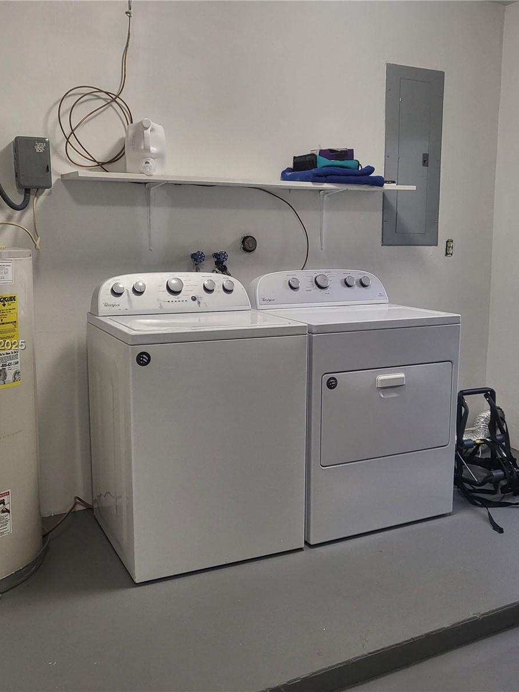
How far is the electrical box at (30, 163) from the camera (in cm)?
285.8
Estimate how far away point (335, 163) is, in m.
3.339
